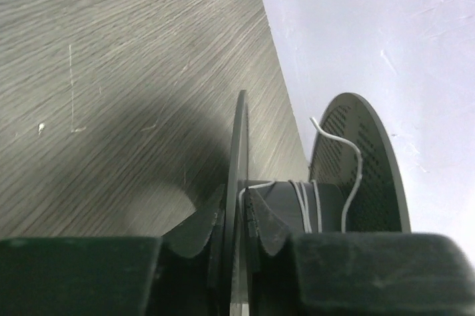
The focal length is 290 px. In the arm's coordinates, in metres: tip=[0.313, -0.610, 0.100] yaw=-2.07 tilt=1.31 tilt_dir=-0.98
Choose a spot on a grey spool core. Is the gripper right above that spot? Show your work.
Grey spool core: pixel (351, 121)
Going straight down, the gripper lands at: (141, 194)
Error right in the image ≈ 0.055 m
Error up in the image ≈ 0.045 m
Image right, in the arm's axes = (cos(yaw), sin(yaw)) = (cos(-2.07), sin(-2.07)) = (-0.479, -0.878)
Image up, in the arm's axes = (-sin(yaw), cos(yaw)) = (0.878, -0.479)
Move = error right · image right + error up · image up = 0.055 · (-0.479, -0.878) + 0.045 · (0.878, -0.479) = (0.013, -0.070) m
New position = tip + move = (0.313, -0.610) + (0.013, -0.070) = (0.326, -0.680) m
Distance to move = √(0.013² + (-0.070)²) = 0.071 m
Lined up (within 0.02 m)? 0.071 ≥ 0.02, so no
